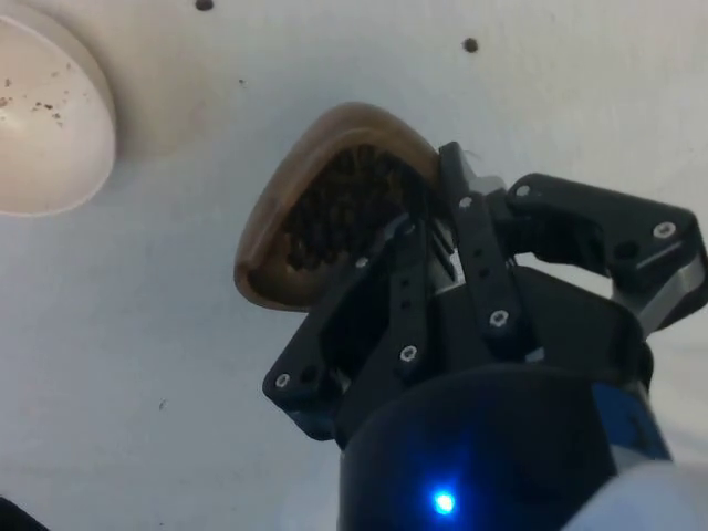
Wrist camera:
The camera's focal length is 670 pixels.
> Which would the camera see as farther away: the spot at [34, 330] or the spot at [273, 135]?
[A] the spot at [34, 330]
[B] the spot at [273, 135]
[A] the spot at [34, 330]
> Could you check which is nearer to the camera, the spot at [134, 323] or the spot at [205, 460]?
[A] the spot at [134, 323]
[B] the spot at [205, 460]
[A] the spot at [134, 323]
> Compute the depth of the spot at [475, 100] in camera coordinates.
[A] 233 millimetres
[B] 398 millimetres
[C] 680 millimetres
[B] 398 millimetres
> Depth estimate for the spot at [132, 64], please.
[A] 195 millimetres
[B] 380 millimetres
[B] 380 millimetres
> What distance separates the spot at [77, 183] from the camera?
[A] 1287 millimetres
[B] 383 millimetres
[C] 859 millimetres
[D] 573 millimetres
[B] 383 millimetres
